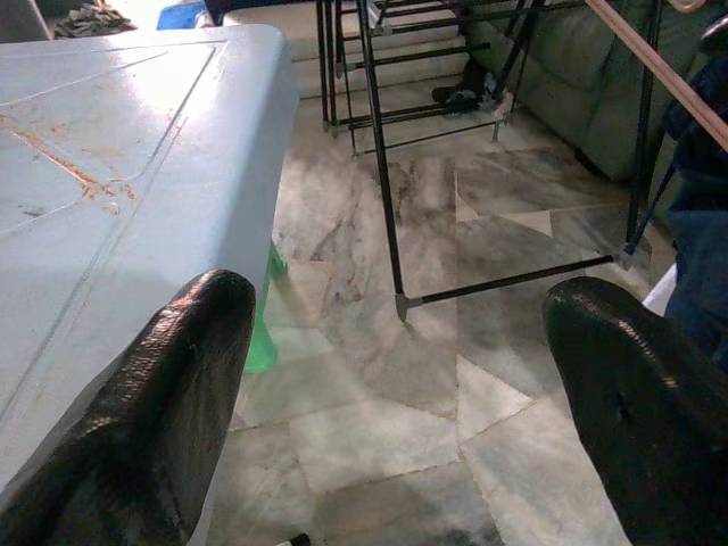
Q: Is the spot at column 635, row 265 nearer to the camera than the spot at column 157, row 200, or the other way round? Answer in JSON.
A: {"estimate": "spot at column 157, row 200"}
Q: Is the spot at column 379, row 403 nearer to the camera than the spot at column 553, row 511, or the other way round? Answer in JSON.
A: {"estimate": "spot at column 553, row 511"}
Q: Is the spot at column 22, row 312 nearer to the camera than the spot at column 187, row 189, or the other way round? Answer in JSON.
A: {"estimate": "spot at column 22, row 312"}
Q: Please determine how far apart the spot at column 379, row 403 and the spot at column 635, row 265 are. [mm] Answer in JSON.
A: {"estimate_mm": 713}
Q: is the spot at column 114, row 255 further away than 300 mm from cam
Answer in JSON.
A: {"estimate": false}
